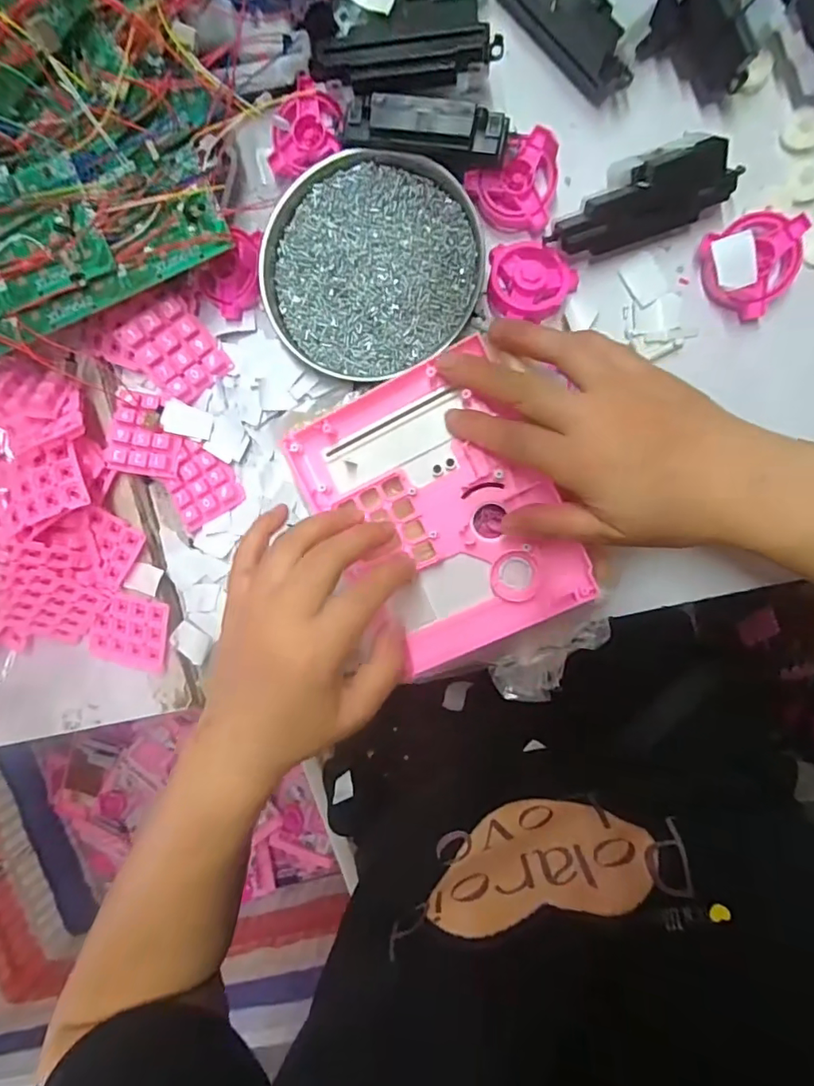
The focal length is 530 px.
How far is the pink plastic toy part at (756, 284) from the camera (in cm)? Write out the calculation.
Endpoints: (696, 260), (803, 260)
Real size ≈ 6.3 cm
Size in the image = 803 - 696 = 107 px
Distance = focal length × real size / size in the image = 530 × 6.3 / 107 = 31.2 cm
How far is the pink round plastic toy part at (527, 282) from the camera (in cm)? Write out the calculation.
Endpoints: (487, 280), (578, 280)
Real size ≈ 5.6 cm
Size in the image = 578 - 487 = 91 px
Distance = focal length × real size / size in the image = 530 × 5.6 / 91 = 32.6 cm
